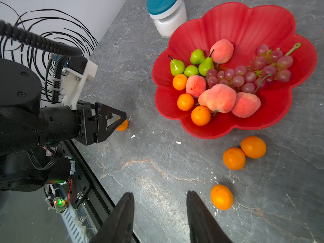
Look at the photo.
The camera is separated from the red scalloped fruit bowl at 242,22 by 0.262 m.
The distance between the lens and the point at 90,91 is 0.450 m.
Comparing the point at 170,152 and the point at 102,91, the more distant object is the point at 102,91.
Between the red scalloped fruit bowl at 242,22 and the point at 119,71, the distance is 0.332 m.
The camera depth at the point at 313,95 is 0.218 m.
Taking depth into account, the point at 170,152 and the point at 313,95 are 0.250 m apart.
